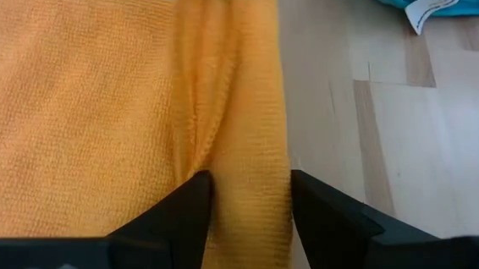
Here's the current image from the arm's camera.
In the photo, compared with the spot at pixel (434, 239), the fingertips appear higher.
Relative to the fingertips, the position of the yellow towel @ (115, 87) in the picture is higher.
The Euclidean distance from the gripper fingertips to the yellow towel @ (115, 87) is 7.0 cm.
